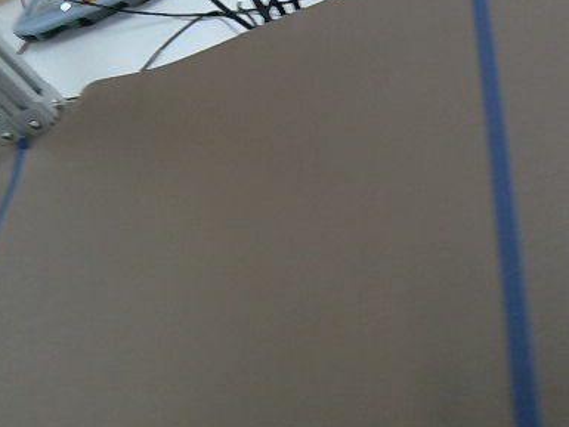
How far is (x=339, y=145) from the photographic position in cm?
42.9

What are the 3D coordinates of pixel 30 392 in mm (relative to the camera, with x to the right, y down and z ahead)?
(-163, 115, 442)

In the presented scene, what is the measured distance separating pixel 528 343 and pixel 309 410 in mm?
107

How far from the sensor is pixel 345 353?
1.087 ft

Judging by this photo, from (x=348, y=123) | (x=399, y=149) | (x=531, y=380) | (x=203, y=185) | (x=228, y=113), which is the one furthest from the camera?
(x=228, y=113)

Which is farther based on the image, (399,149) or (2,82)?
(2,82)

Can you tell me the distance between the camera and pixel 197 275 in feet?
1.397

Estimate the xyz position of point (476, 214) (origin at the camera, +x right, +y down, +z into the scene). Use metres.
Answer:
(0.097, 0.001, 0.340)

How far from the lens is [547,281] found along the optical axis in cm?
29.7

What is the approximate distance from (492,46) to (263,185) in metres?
0.166

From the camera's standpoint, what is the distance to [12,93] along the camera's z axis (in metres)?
0.585

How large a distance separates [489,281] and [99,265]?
286 millimetres

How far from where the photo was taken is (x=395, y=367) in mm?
312

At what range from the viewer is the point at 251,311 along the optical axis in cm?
38.2

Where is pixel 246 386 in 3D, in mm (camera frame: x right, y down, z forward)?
(-20, 90, 352)

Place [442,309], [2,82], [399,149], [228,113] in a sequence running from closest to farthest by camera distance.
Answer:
[442,309] < [399,149] < [228,113] < [2,82]

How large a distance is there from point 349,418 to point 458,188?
5.25 inches

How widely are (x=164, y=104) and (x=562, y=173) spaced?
0.350m

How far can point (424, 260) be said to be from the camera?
0.340 metres

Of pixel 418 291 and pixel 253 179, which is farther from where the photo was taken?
pixel 253 179

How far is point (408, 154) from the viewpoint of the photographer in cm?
39.2

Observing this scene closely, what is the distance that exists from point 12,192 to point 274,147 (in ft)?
0.936

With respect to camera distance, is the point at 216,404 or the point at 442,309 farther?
the point at 216,404
